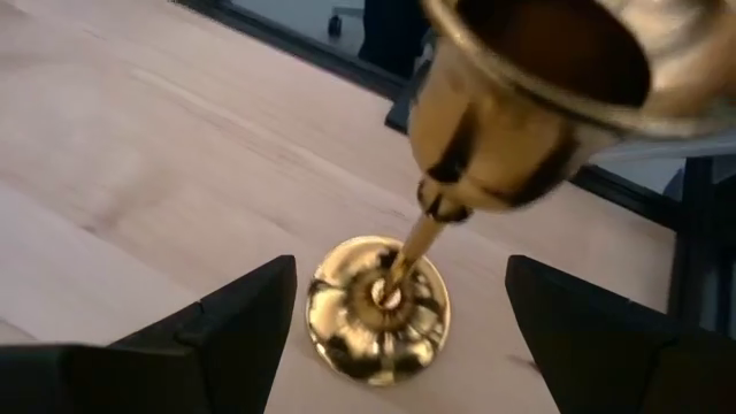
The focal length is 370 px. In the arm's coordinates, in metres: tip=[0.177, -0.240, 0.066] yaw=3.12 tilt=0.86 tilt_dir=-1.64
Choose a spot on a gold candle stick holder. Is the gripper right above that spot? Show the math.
Gold candle stick holder: at (377, 308)
Spot straight below the gripper: (386, 324)
Offset right in the picture ~ -0.003 m
Offset up in the picture ~ 0.007 m
Picture right, in the arm's axes = (cos(yaw), sin(yaw)) = (cos(3.12), sin(3.12)) = (-1.000, 0.022)
Picture up, in the arm's axes = (-sin(yaw), cos(yaw)) = (-0.022, -1.000)
Move = offset right * picture right + offset up * picture up = -0.003 * (-1.000, 0.022) + 0.007 * (-0.022, -1.000) = (0.003, -0.007) m
Target = tip + move = (0.177, -0.240) + (0.003, -0.007) = (0.180, -0.247) m
Length of the move = sqrt(0.003**2 + (-0.007)**2) = 0.008 m
Lined up (within 0.02 m)? 0.008 < 0.02, so yes
